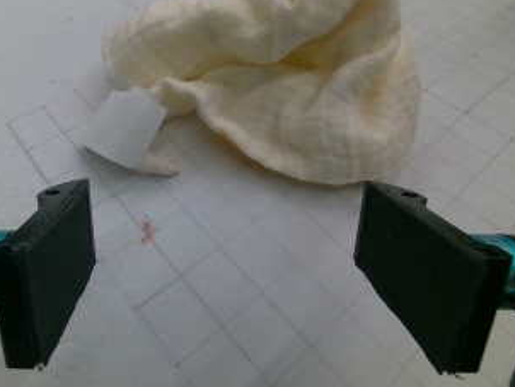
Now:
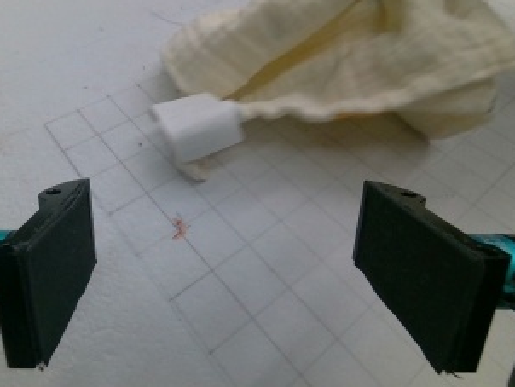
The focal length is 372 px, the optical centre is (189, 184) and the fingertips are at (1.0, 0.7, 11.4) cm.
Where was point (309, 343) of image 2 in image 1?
[282, 352]
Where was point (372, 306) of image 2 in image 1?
[349, 310]
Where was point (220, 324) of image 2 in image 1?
[188, 334]
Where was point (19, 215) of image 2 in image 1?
out of view
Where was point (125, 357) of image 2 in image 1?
[86, 373]
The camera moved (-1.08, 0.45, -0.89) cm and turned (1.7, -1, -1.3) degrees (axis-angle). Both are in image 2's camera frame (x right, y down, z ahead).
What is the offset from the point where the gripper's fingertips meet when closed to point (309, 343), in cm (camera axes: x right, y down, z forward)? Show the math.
Match in image 1: (282, 352)
Lens distortion: small
Corrected for the turn = (282, 352) rotated by (-1.7, 1, 1.3) degrees = (286, 368)
Parallax in y = 368 - 343 = 25 px
Pixels from centre = 368 - 184 = 184 px
Depth = (focal length * move down - pixels from centre * move ahead) / parallax = (372 * 0.45 - 184 * (-0.89)) / 25 = (167.4 - (-163.76)) / 25 = 331.16 / 25 = 13.2 cm
Right of the camera = (x - centre x) * depth / focal length = (309 - 189) * 13.2 / 372 = 4.3 cm
Down from the camera = (y - centre y) * depth / focal length = (343 - 184) * 13.2 / 372 = 5.6 cm
Offset = (right, down, depth) - fingertips = (4.3, 5.6, 13.2) - (1.0, 0.7, 11.4) = (3.3, 4.9, 1.8) cm
Is that point where the fingertips would close? no
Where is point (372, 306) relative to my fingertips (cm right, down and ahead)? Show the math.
Match in image 1: (349, 310)
Lens distortion: small
Corrected for the turn = (349, 310) rotated by (-1.7, 1, 1.3) degrees = (355, 327)
Parallax in y = 327 - 306 = 21 px
Pixels from centre = 327 - 184 = 143 px
Depth = (focal length * move down - pixels from centre * move ahead) / parallax = (372 * 0.45 - 143 * (-0.89)) / 21 = (167.4 - (-127.27)) / 21 = 294.67 / 21 = 14.0 cm
Right of the camera = (x - centre x) * depth / focal length = (372 - 189) * 14.0 / 372 = 6.9 cm
Down from the camera = (y - centre y) * depth / focal length = (306 - 184) * 14.0 / 372 = 4.6 cm
Offset = (right, down, depth) - fingertips = (6.9, 4.6, 14.0) - (1.0, 0.7, 11.4) = (5.9, 3.9, 2.6) cm
Is that point where the fingertips would close? no
